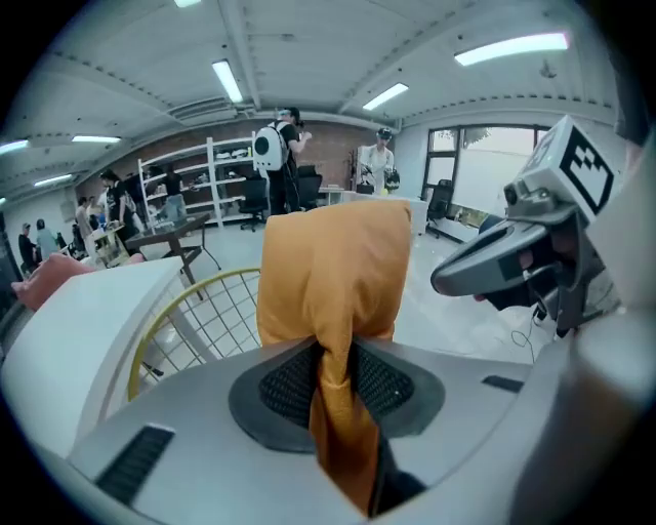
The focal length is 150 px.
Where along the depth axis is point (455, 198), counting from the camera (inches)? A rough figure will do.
Roughly 107 in from the viewpoint.

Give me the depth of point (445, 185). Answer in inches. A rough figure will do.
Roughly 108 in from the viewpoint.

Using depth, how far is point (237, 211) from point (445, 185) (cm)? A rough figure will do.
Close to 497 cm.

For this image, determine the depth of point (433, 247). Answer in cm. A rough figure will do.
Somewhere near 234 cm.

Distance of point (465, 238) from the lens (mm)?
It's 2541 mm away.

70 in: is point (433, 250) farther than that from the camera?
Yep.

